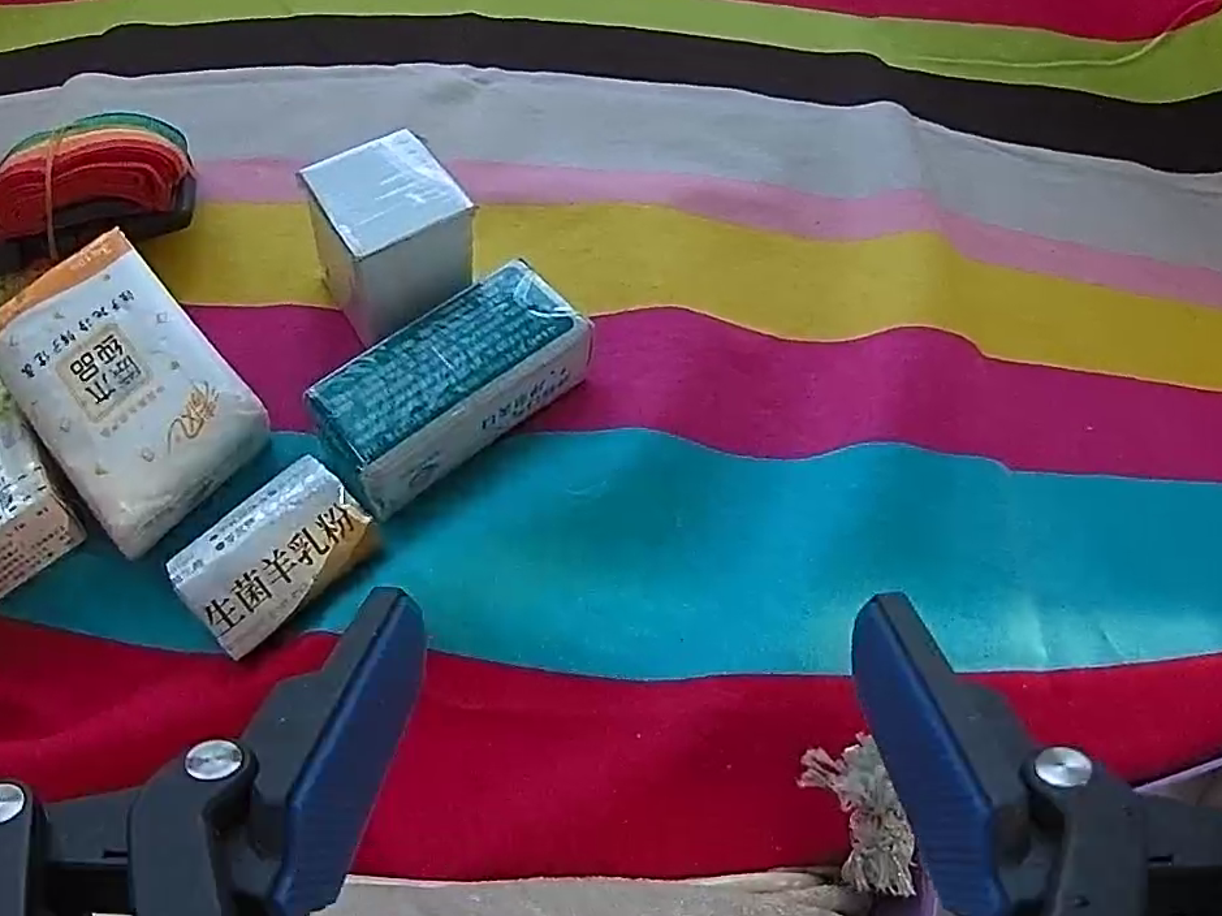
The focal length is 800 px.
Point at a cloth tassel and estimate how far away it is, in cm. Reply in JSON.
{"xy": [863, 806], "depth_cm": 15.6}
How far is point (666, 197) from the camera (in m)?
0.264
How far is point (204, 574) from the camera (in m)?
0.149
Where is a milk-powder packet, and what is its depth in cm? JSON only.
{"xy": [272, 553], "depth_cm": 15.7}
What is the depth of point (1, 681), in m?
0.148
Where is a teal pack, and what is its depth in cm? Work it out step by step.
Location: (445, 384)
Edges: (411, 323), (496, 441)
Span in the image = √((496 - 411)² + (441 - 323)²) = 145 px
Physical span ≈ 3.6 cm
Distance = focal length · physical span / span in the image = 800 · 3.6 / 145 = 19.9 cm
